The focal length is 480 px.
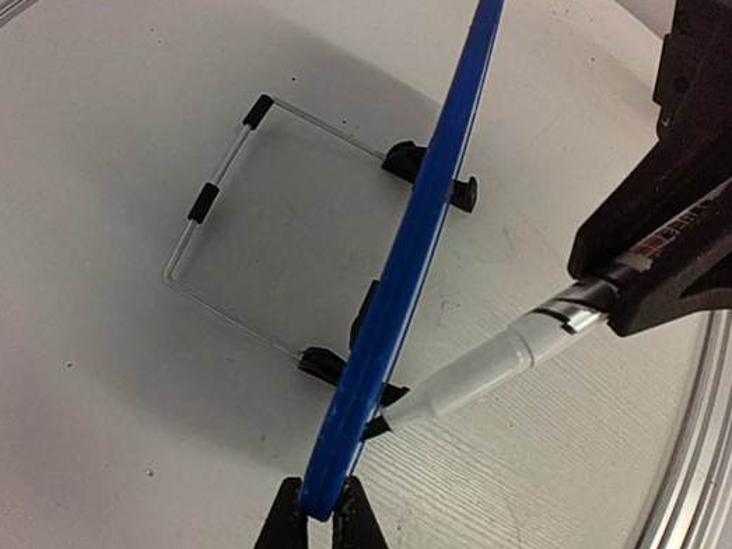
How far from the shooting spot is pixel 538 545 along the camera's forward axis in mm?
282

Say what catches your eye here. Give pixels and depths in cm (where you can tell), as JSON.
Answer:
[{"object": "wire stand", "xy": [205, 203]}, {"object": "marker", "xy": [493, 364], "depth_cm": 8.5}]

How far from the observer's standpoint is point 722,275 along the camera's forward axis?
96 millimetres

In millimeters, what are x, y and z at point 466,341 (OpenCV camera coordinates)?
(68, 45, 317)

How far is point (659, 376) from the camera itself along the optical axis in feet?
1.154

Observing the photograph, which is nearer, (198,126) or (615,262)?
(615,262)

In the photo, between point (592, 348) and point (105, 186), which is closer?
point (105, 186)

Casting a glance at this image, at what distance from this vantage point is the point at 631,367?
34.6 centimetres

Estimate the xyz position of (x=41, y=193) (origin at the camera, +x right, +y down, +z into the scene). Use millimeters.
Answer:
(-225, -54, 274)

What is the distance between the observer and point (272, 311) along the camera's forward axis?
11.47 inches

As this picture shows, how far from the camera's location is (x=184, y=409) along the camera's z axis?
0.849ft

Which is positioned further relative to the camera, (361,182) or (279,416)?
(361,182)

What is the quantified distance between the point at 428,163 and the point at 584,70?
48.0 centimetres

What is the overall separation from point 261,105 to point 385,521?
0.970 feet

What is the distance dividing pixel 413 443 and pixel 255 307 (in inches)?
5.14

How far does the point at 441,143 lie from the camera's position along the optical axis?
87 millimetres

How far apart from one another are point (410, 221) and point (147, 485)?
245 millimetres

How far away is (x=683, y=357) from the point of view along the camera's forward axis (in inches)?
14.37
